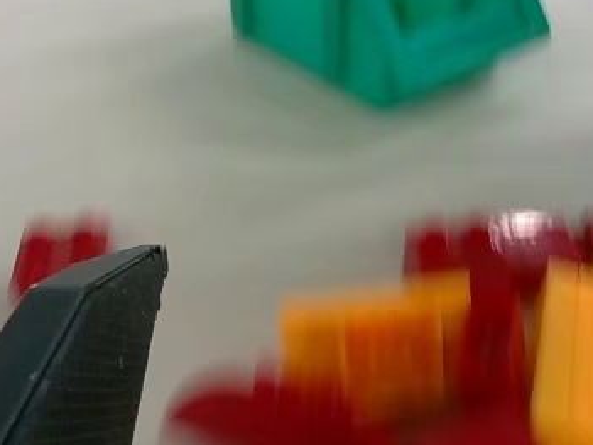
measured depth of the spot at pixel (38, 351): 68 millimetres
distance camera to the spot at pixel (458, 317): 182 millimetres
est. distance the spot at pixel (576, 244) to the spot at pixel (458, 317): 66 millimetres
